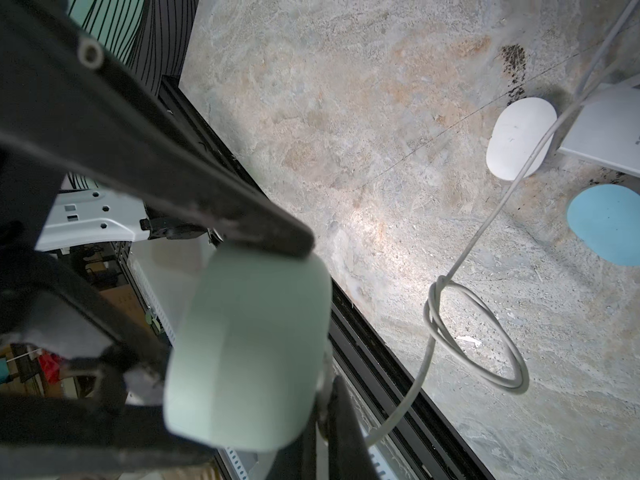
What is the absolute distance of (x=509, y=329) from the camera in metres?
0.260

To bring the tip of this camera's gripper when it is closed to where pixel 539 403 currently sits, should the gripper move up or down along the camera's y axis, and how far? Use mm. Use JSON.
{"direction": "down", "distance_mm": 93}

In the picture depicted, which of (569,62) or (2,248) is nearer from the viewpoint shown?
(2,248)

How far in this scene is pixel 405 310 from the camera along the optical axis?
0.316 metres

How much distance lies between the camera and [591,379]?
0.232 metres

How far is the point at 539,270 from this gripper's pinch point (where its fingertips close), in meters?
0.243

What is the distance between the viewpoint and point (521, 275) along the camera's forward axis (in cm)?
24.8

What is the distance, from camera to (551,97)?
0.715ft

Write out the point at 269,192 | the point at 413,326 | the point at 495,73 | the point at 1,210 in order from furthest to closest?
1. the point at 269,192
2. the point at 413,326
3. the point at 495,73
4. the point at 1,210

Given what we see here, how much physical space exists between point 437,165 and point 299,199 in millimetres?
189

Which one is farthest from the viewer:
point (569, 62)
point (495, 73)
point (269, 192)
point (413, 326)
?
point (269, 192)

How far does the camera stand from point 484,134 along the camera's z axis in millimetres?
248

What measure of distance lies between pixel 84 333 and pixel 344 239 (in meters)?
0.296

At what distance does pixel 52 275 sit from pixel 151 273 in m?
0.762

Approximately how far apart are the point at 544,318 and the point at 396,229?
0.151 meters

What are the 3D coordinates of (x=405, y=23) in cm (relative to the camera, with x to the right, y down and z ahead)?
(8.6, -20.5, 27.1)

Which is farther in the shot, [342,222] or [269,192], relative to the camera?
[269,192]

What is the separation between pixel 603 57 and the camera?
0.199 metres

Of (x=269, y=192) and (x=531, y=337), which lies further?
(x=269, y=192)

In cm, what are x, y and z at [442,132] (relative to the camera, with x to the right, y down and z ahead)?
(12.1, -10.0, 26.7)

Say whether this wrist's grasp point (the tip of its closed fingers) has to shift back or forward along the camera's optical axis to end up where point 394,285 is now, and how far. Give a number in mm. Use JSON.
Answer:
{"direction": "forward", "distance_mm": 224}

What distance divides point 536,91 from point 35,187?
0.315m

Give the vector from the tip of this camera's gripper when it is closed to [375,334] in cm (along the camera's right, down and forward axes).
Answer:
(7.4, 6.5, 26.0)

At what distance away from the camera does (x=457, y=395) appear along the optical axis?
0.296 metres

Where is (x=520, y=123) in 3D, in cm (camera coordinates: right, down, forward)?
(16.4, -9.0, 22.2)

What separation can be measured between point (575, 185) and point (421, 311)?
0.171m

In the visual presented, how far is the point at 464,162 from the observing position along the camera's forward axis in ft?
0.854
